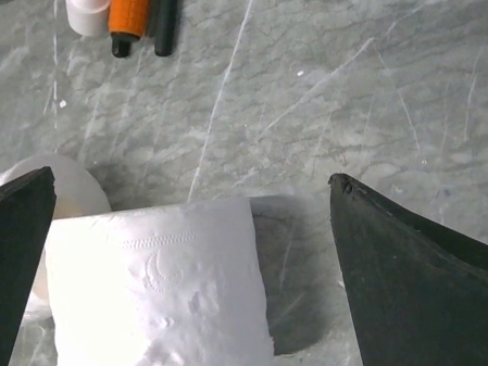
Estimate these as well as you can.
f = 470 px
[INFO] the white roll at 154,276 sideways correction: Left: 0.018 metres.
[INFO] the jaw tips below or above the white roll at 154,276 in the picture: Above.
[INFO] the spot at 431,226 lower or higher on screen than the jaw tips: Lower.
